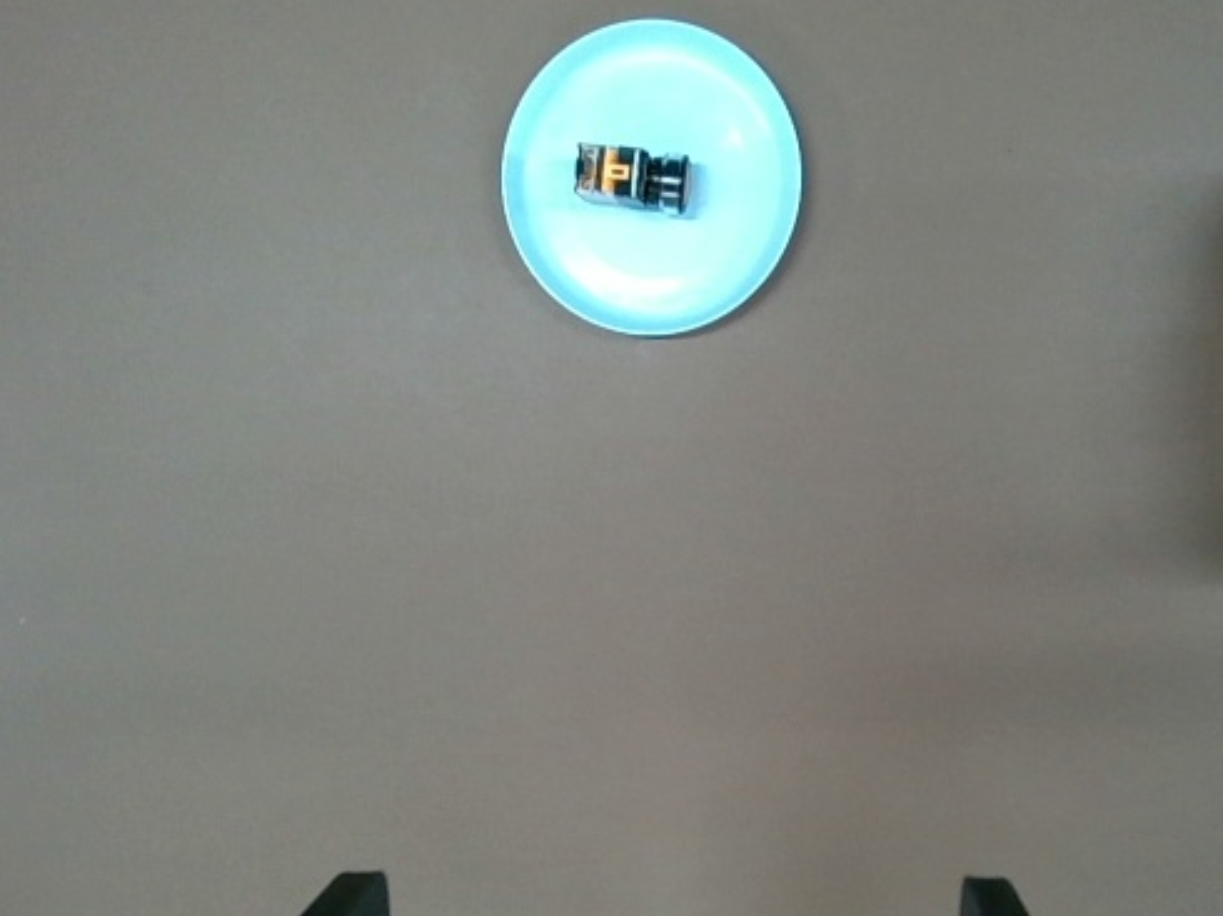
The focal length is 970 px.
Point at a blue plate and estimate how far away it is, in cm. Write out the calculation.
Position in the image: (655, 86)
Edge pixels: (651, 21), (651, 335)
Span in the image = 335 − 21 = 314 px
Physical span ≈ 18.5 cm
Depth = focal length × physical span / span in the image = 970 × 18.5 / 314 = 57.1 cm
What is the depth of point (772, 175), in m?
0.592
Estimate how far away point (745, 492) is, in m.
0.637
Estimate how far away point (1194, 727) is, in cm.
64.5
